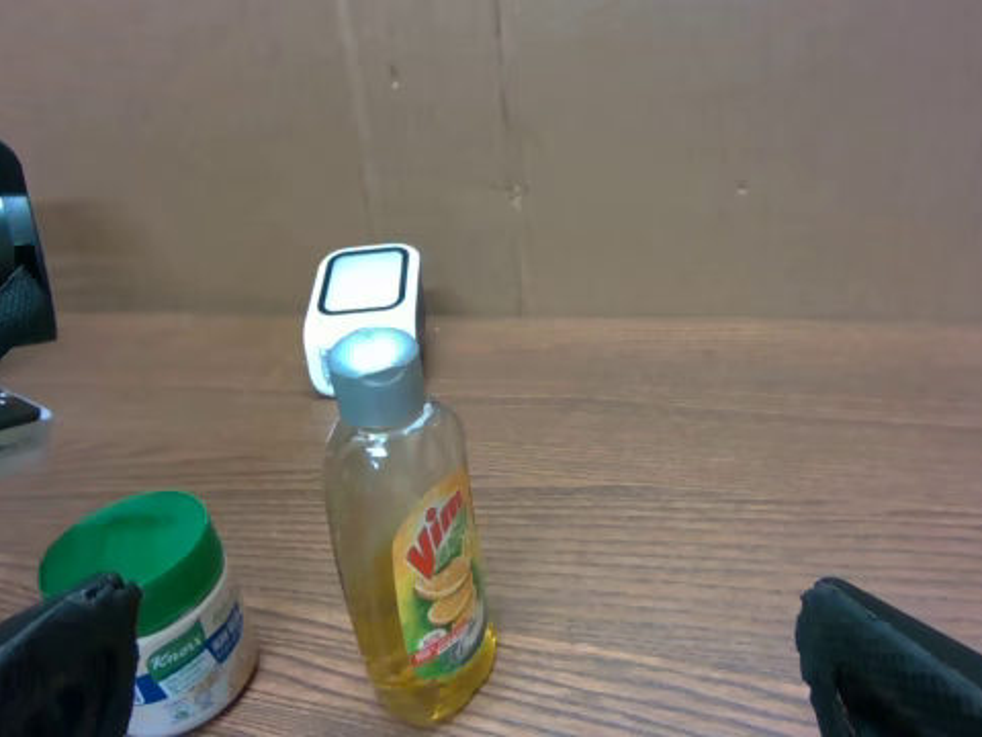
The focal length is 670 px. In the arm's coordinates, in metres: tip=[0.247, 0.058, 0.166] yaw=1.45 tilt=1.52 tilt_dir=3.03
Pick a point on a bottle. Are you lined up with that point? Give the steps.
Bottle: pixel (404, 535)
Spot straight below the gripper: below the picture
Offset right in the picture ~ -0.036 m
Offset up in the picture ~ 0.107 m
Picture right, in the arm's axes = (cos(yaw), sin(yaw)) = (cos(1.45), sin(1.45)) = (0.121, 0.993)
Picture up, in the arm's axes = (-sin(yaw), cos(yaw)) = (-0.993, 0.121)
Move = offset right * picture right + offset up * picture up = -0.036 * (0.121, 0.993) + 0.107 * (-0.993, 0.121) = (-0.111, -0.023) m
Goal = tip + move = (0.247, 0.058) + (-0.111, -0.023) = (0.136, 0.035) m
Distance to move = sqrt((-0.111)**2 + (-0.023)**2) = 0.113 m
Lined up (within 0.02 m)? 0.113 >= 0.02, so no
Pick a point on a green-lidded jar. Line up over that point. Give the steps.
Green-lidded jar: pixel (150, 541)
Spot straight below the gripper: below the picture
Offset right in the picture ~ -0.141 m
Offset up in the picture ~ 0.127 m
Picture right, in the arm's axes = (cos(yaw), sin(yaw)) = (cos(1.45), sin(1.45)) = (0.121, 0.993)
Picture up, in the arm's axes = (-sin(yaw), cos(yaw)) = (-0.993, 0.121)
Move = offset right * picture right + offset up * picture up = -0.141 * (0.121, 0.993) + 0.127 * (-0.993, 0.121) = (-0.143, -0.125) m
Goal = tip + move = (0.247, 0.058) + (-0.143, -0.125) = (0.104, -0.067) m
Distance to move = sqrt((-0.143)**2 + (-0.125)**2) = 0.190 m
Lined up before moving (within 0.02 m)? 0.190 >= 0.02, so no
